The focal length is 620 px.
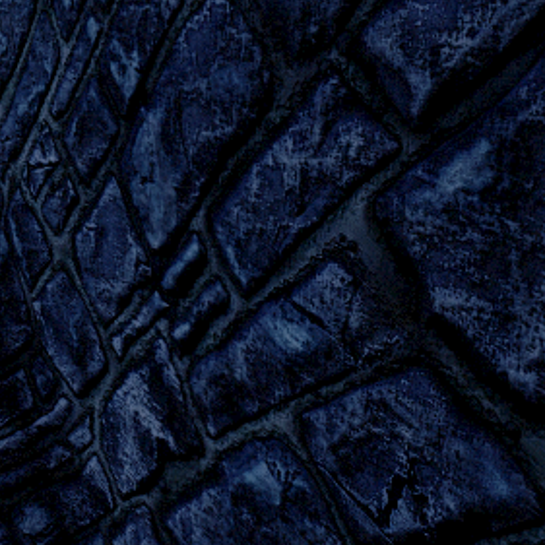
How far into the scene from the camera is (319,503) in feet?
7.64

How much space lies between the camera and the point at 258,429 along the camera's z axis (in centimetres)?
253

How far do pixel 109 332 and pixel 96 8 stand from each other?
1.65 meters

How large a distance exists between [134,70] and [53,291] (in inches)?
65.7

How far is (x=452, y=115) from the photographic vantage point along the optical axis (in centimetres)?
167

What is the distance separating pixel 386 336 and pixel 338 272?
269mm

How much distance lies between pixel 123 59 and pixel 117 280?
110 centimetres

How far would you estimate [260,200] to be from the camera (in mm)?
2299

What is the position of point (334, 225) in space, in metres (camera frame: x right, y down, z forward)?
(0.20, -0.15, 2.05)

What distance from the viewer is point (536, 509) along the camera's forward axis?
1678mm

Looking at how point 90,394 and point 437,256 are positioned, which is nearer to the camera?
point 437,256

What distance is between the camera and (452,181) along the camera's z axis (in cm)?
171

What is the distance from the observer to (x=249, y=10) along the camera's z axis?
2.19 m

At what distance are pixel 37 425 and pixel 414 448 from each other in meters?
3.11

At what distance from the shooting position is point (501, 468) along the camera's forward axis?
1736 mm

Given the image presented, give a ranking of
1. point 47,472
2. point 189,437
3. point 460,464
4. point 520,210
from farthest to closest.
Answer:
1. point 47,472
2. point 189,437
3. point 460,464
4. point 520,210

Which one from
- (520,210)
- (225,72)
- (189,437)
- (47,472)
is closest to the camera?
(520,210)

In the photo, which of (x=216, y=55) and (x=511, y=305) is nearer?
(x=511, y=305)

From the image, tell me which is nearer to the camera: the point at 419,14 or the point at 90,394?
the point at 419,14

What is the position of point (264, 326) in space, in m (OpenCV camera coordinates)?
(-0.03, 0.21, 2.40)

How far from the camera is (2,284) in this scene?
14.7 ft

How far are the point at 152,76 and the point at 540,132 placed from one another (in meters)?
1.74

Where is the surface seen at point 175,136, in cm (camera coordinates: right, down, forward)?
(-41, -58, 264)
